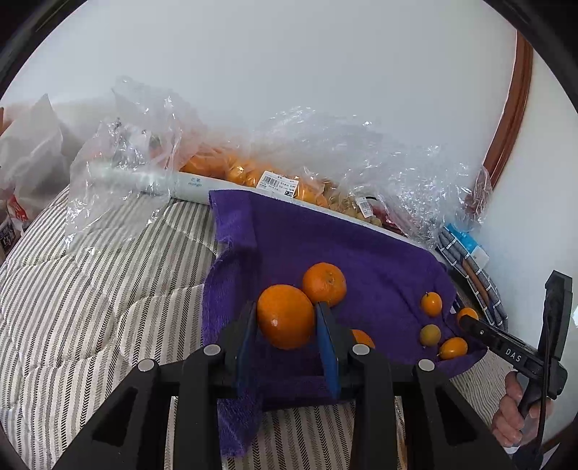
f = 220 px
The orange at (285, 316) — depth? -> ~10.5 cm
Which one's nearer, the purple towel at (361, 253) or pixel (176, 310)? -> pixel (176, 310)
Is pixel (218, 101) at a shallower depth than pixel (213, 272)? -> no
